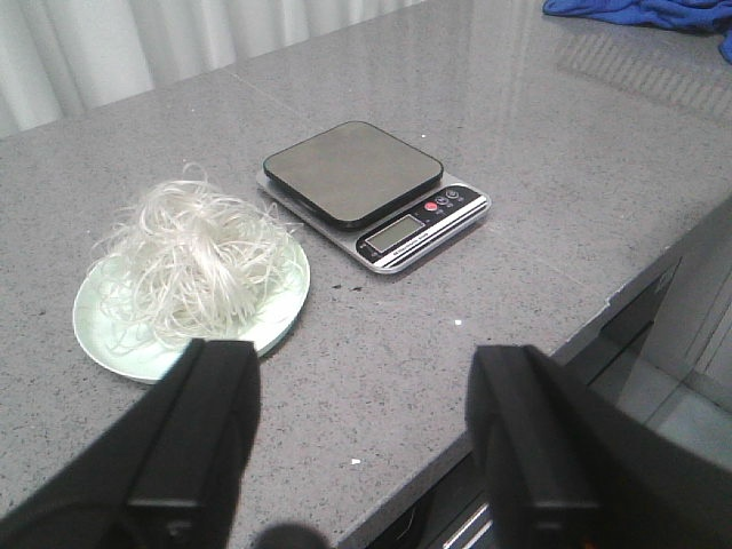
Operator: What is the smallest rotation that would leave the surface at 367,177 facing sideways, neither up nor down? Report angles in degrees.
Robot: 89
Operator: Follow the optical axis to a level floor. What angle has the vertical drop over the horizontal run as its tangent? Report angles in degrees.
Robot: 43
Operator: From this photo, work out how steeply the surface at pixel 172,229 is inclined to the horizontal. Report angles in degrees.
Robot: 34
